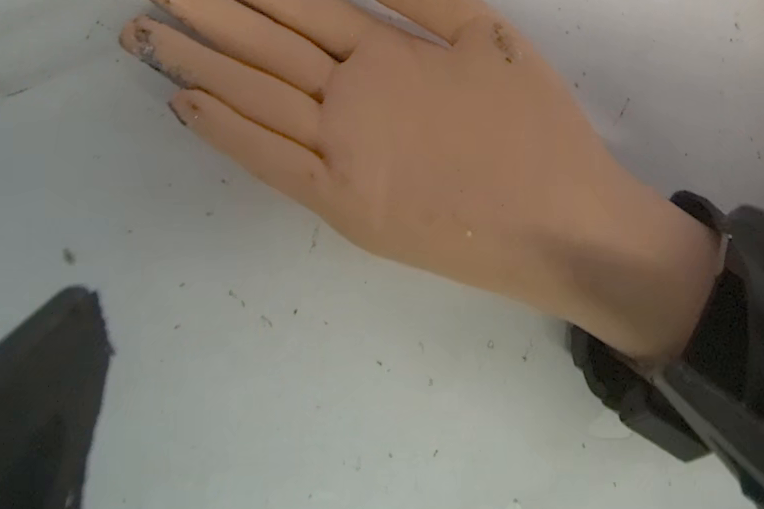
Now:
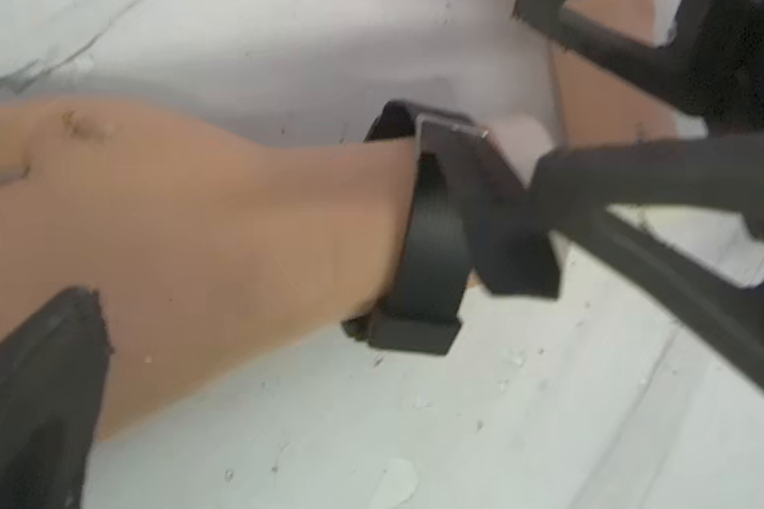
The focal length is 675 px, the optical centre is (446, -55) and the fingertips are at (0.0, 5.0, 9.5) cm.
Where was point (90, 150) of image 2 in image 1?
[500, 60]
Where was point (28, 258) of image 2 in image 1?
[429, 105]
